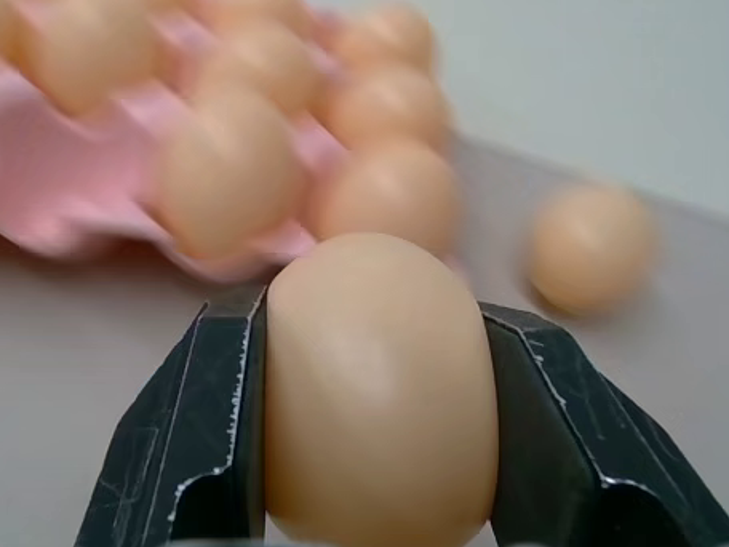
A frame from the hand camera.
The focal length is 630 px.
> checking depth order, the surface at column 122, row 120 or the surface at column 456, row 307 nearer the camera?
surface at column 456, row 307
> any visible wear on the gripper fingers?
Yes, the dark fingers have pale scratches and scuffed, whitish edges.
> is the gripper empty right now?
no
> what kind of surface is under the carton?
a plain greyish flat surface
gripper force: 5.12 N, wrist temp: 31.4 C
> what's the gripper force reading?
5.12 N
